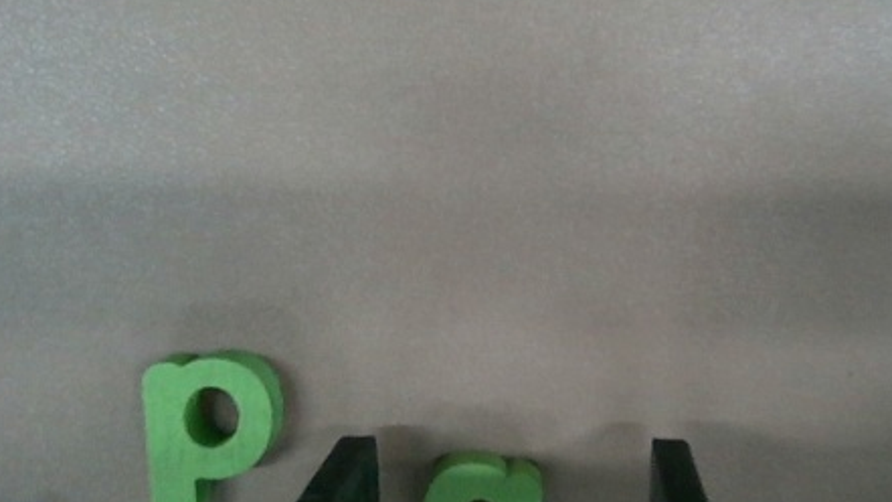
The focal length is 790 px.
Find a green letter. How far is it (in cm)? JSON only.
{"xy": [193, 454], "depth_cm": 15.1}
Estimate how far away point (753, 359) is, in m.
0.167
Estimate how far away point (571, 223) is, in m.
0.163
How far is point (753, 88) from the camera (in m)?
0.165
